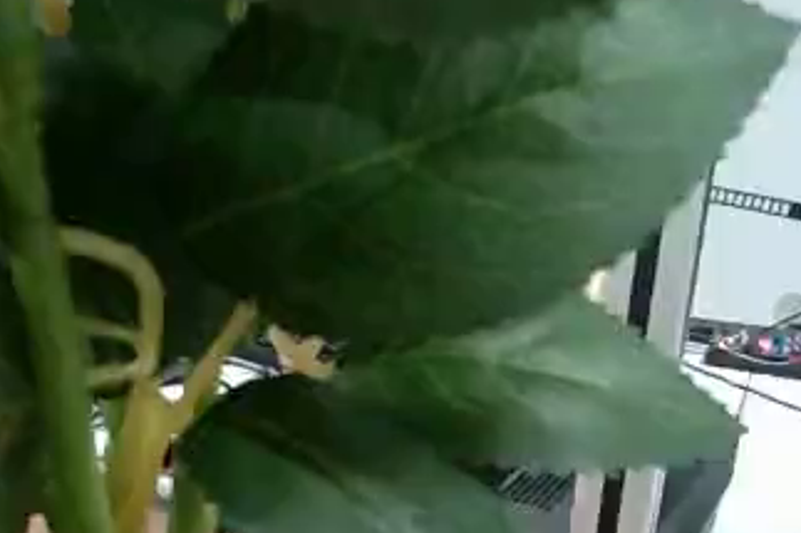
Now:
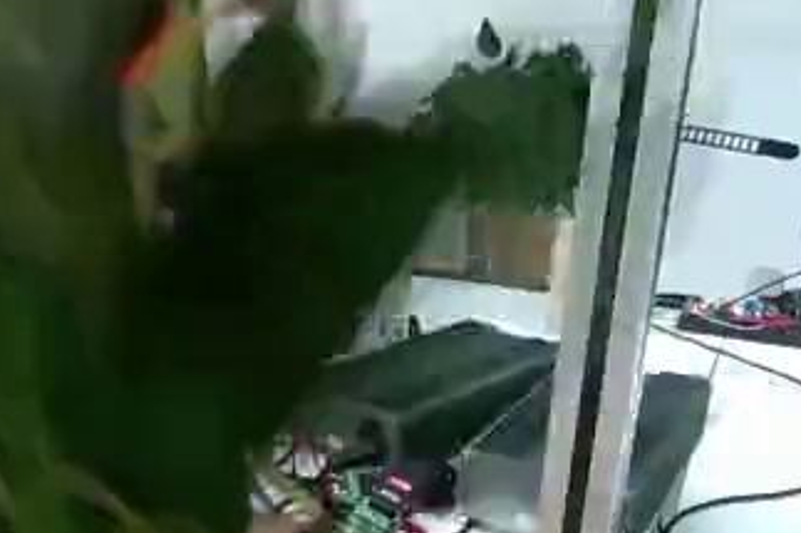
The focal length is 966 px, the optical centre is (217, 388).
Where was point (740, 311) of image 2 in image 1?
[767, 346]
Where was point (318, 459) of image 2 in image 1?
hidden
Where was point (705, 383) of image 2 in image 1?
[733, 426]
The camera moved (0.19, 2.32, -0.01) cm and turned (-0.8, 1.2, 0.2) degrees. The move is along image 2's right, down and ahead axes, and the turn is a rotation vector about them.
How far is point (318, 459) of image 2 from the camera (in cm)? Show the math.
Match in image 1: hidden, so can't triangulate
Depth ~ 75.1 cm
